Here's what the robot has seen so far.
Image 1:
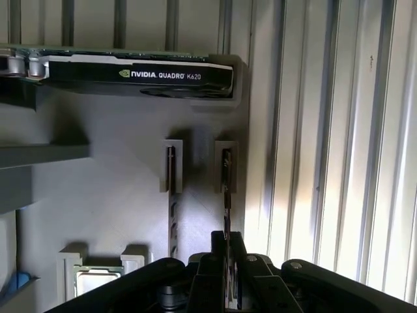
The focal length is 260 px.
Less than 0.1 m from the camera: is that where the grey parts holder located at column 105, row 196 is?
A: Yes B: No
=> B: No
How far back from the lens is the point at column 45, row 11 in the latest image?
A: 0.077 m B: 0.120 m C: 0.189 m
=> C: 0.189 m
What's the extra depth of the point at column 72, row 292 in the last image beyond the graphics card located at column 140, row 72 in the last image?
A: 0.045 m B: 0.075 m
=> B: 0.075 m
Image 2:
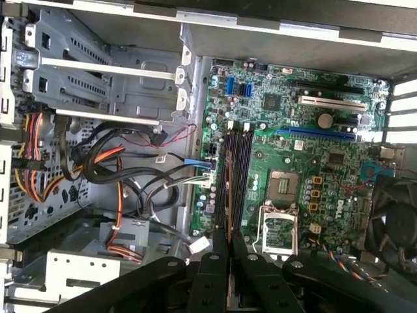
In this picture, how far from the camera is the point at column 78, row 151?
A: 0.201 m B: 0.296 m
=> B: 0.296 m
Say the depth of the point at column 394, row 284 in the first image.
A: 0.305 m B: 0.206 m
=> B: 0.206 m
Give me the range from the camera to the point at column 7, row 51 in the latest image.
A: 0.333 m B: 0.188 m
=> B: 0.188 m
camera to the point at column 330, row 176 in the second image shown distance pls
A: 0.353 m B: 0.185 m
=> A: 0.353 m
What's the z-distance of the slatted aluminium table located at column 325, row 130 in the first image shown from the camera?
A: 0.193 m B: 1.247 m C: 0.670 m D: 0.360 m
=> A: 0.193 m
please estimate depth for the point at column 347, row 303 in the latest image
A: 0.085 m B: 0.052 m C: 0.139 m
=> A: 0.085 m
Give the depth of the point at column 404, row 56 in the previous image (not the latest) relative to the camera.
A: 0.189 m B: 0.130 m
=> A: 0.189 m
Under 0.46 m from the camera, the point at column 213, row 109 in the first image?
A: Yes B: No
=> A: Yes
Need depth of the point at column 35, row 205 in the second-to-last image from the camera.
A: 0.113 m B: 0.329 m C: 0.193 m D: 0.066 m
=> C: 0.193 m
